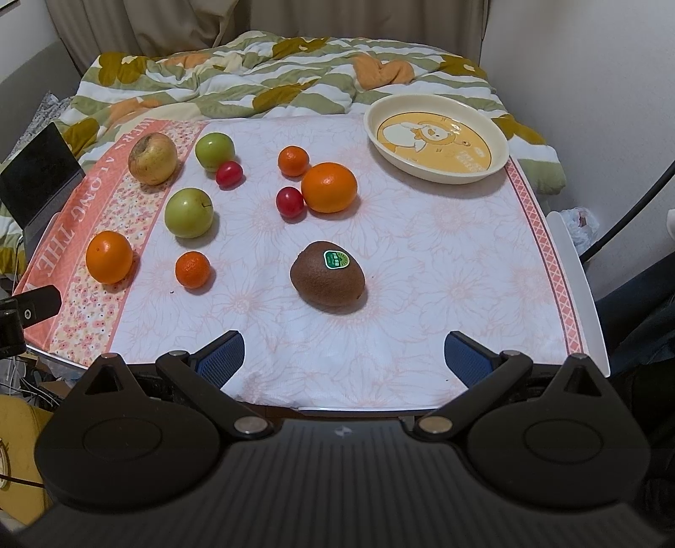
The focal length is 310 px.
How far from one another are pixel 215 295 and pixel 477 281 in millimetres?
253

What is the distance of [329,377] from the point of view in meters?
0.24

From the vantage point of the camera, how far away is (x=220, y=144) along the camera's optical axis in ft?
1.14

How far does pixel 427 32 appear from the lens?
47.75 inches

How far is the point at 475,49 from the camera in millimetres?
1141

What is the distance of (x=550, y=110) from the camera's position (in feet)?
2.51

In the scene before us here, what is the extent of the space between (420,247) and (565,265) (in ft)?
0.55

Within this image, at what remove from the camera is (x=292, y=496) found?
38mm

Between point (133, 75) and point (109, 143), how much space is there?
36.1 centimetres

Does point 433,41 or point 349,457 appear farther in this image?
point 433,41

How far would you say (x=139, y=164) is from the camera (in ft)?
1.07

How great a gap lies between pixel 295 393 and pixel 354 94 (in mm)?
838

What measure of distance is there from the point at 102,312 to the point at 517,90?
4.380ft

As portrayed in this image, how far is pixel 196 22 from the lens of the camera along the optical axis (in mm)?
1026

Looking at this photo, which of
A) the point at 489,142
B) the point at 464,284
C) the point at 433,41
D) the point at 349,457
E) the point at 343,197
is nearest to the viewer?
the point at 349,457

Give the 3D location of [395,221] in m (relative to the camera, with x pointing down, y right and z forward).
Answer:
(-0.041, 0.057, 0.332)

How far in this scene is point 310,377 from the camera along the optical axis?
241 millimetres

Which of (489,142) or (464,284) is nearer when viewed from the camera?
(464,284)

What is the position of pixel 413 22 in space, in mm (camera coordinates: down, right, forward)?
(-1139, 344, 1168)

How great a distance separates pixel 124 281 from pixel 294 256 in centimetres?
19.8

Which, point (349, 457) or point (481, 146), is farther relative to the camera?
point (481, 146)

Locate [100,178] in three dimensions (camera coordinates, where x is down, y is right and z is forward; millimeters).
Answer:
(-127, -379, 376)

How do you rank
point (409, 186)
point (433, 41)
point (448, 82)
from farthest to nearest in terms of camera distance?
point (433, 41), point (448, 82), point (409, 186)
